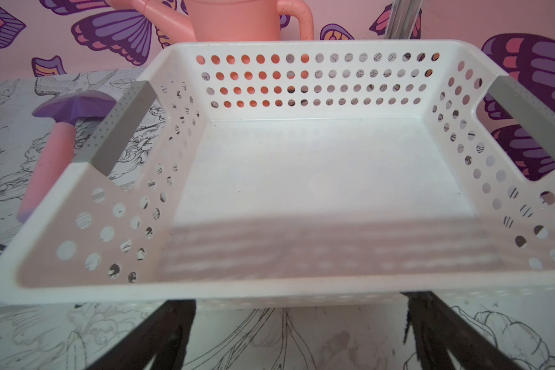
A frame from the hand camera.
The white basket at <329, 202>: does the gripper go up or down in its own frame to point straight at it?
Down.
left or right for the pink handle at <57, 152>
Left.
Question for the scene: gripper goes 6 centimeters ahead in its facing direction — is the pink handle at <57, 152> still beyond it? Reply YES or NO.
YES.
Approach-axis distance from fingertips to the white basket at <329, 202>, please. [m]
0.103 meters.
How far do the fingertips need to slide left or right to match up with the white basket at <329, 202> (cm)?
2.4 centimeters right.
